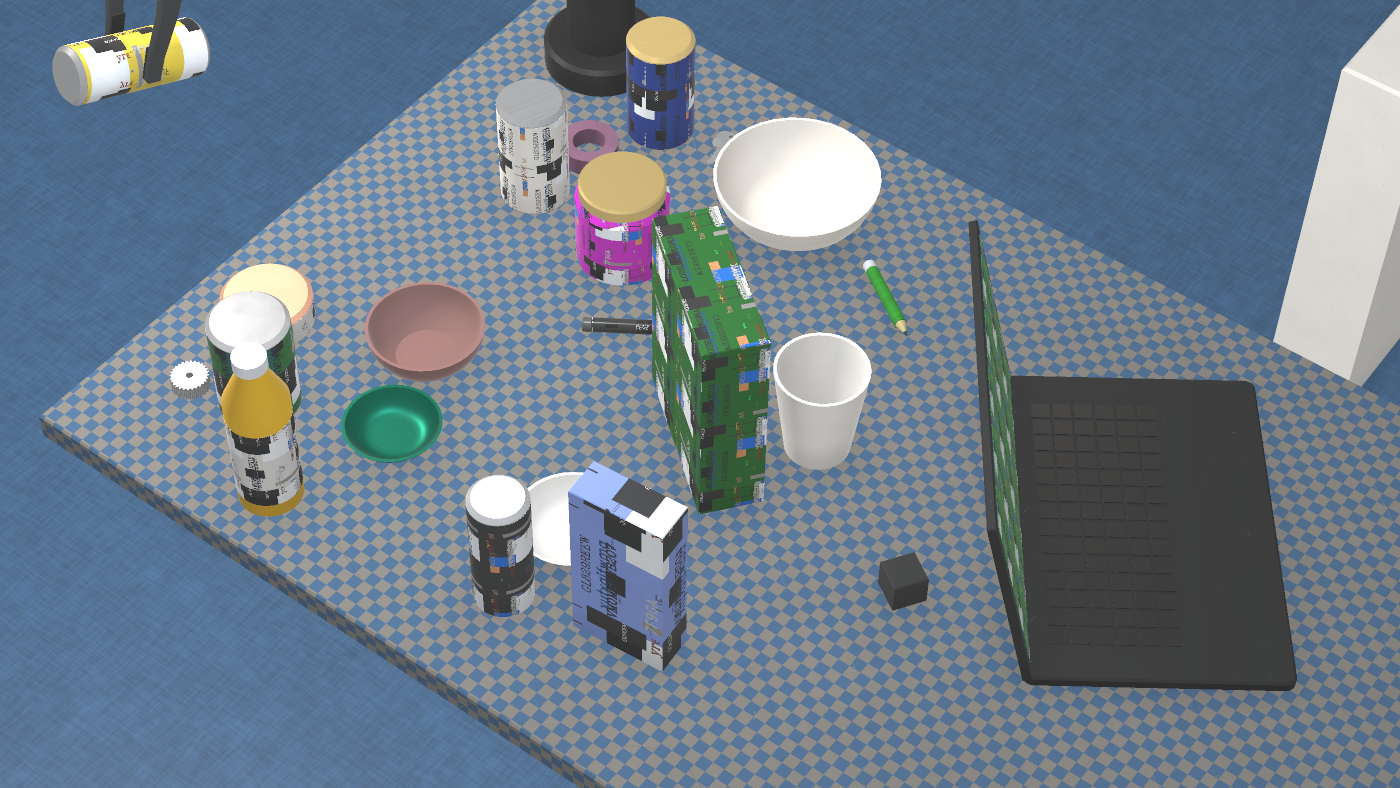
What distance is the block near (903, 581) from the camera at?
7.7 feet
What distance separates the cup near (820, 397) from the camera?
8.1 feet
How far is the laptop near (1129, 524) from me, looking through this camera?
7.9 feet
